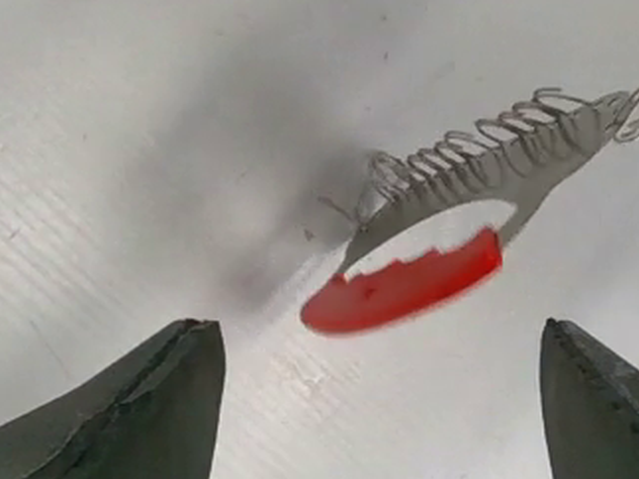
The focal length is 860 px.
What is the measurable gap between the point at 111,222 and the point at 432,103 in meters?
0.153

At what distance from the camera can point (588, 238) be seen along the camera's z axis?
42.5 cm

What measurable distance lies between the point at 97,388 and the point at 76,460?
0.075 ft

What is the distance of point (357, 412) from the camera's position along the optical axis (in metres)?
0.359

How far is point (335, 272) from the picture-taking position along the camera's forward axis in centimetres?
35.6

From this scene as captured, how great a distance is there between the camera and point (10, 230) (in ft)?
0.988

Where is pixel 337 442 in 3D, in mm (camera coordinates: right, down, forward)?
(8, 83, 355)

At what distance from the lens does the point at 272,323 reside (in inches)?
13.55

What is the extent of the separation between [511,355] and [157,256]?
0.571 ft

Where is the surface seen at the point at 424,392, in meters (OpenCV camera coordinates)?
(0.047, 0.067, 0.375)

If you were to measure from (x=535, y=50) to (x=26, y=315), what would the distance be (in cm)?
26.3

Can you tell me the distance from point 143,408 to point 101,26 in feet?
0.795

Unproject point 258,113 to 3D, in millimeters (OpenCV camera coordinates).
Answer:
(-24, -50, 345)

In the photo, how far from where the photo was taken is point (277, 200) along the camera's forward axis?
34.8cm

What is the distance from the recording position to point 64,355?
1.009ft

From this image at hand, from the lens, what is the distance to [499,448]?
0.393 m

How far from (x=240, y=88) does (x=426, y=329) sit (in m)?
0.131

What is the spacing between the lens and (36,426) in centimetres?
9.7
